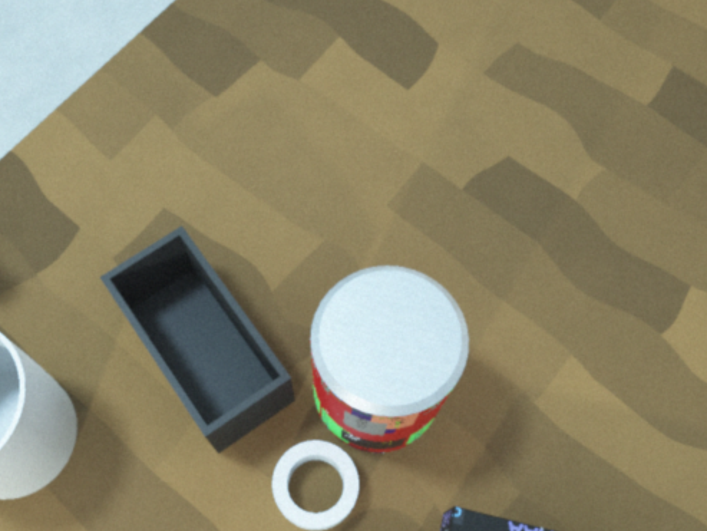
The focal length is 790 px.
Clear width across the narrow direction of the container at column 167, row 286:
4.6 centimetres
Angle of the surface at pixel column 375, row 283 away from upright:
90 degrees
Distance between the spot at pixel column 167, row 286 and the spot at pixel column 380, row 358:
18.1 centimetres
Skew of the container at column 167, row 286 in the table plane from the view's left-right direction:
54 degrees
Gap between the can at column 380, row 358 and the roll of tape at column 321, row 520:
0.6 centimetres
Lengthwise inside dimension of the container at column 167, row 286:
10.1 centimetres
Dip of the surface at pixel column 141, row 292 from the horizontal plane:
89 degrees
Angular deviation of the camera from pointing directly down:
23 degrees
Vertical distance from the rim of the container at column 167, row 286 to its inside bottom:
5.1 centimetres
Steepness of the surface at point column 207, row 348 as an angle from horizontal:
0 degrees
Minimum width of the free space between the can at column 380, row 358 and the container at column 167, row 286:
1.2 centimetres
